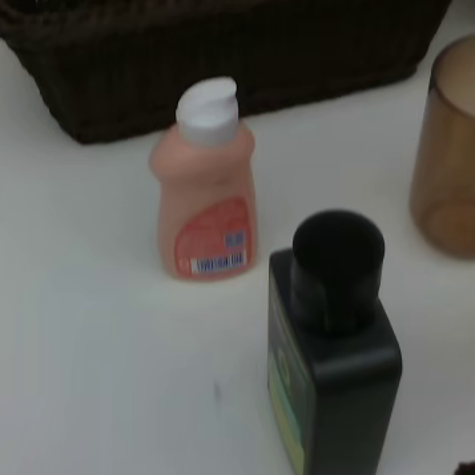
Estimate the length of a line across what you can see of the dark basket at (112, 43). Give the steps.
Physical size ≈ 26.0 cm
Edge pixels: (17, 56), (423, 56)
Apparent size = 423 - 17 = 406 px
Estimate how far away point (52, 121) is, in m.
0.545
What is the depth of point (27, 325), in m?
0.448
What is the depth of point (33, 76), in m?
0.487
